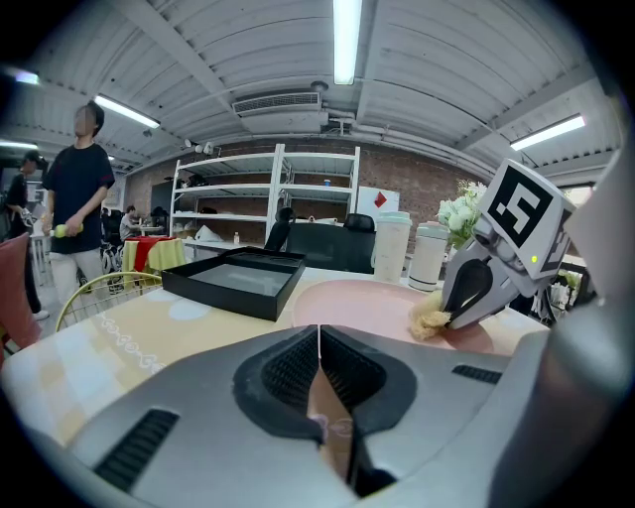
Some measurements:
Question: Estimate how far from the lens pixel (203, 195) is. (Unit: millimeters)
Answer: The depth is 2384mm.

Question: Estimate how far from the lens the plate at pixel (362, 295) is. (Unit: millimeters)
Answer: The depth is 275mm.

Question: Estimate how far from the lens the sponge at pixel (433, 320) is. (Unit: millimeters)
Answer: The depth is 146mm.

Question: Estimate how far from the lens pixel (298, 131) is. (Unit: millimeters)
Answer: The depth is 2089mm.

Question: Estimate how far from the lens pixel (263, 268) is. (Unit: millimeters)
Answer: The depth is 376mm.

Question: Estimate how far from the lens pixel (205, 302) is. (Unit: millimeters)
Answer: The depth is 185mm.

